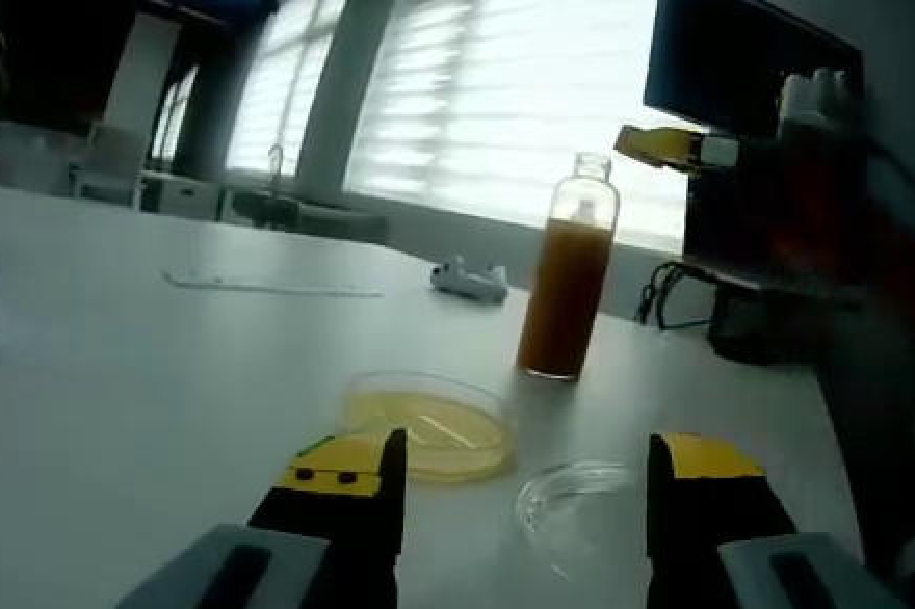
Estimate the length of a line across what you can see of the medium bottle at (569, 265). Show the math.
Real size ~ 6.4 cm
Opposite edges: (539, 258), (604, 273)
Size in pixels = sqrt((604 - 539)**2 + (273 - 258)**2) = 67 px
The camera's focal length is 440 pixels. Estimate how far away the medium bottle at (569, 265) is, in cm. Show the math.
Distance = focal length * real size / size in pixels = 440 * 6.4 / 67 = 42.0 cm
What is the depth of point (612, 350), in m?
0.578
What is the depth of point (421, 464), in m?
0.205
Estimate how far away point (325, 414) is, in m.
0.238
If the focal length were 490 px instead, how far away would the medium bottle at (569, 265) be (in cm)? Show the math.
Distance = focal length * real size / size in pixels = 490 * 6.4 / 67 = 46.8 cm
